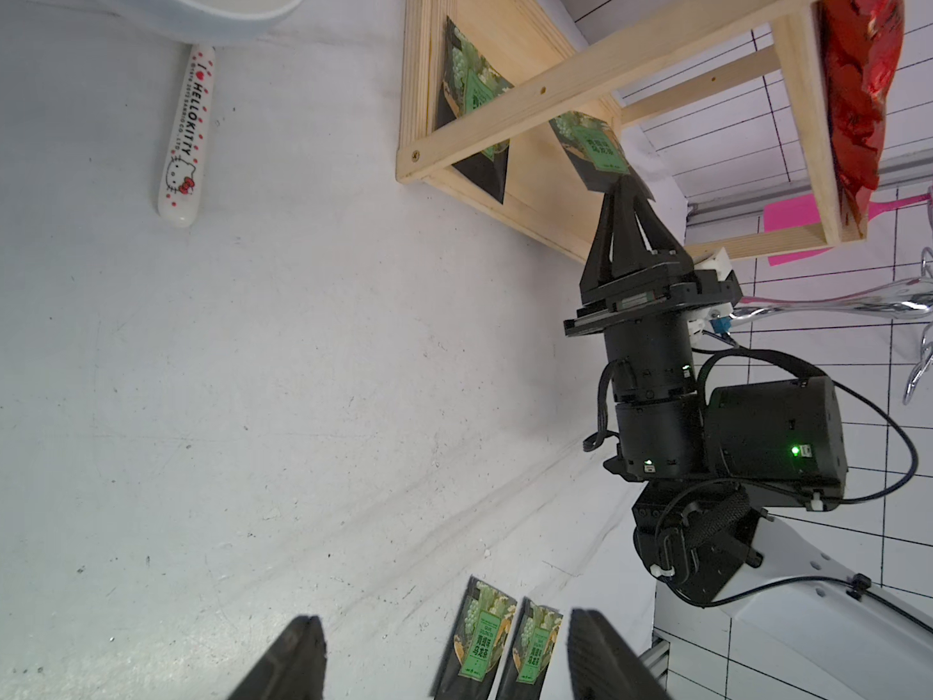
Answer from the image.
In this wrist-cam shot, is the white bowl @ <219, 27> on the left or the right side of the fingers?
left
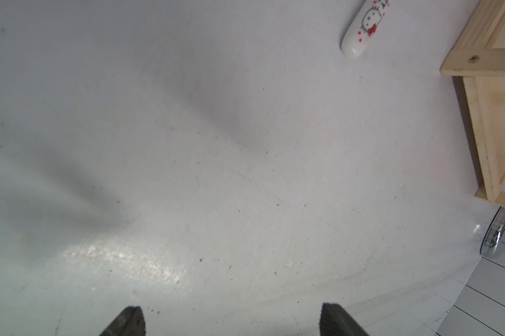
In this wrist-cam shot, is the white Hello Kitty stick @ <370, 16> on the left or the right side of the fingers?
right
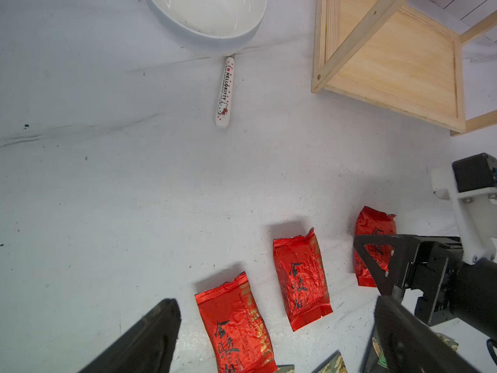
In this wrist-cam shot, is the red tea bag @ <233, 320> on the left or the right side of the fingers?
left
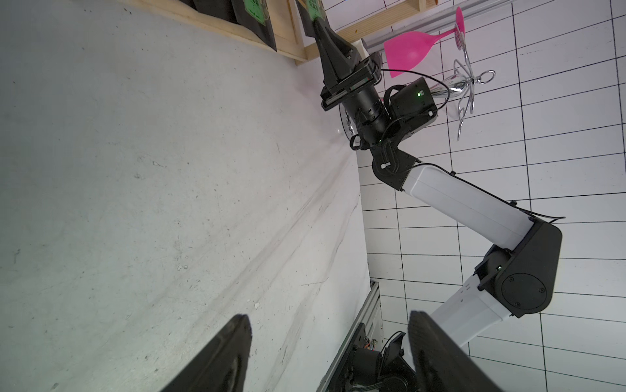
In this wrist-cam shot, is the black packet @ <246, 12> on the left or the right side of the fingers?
left
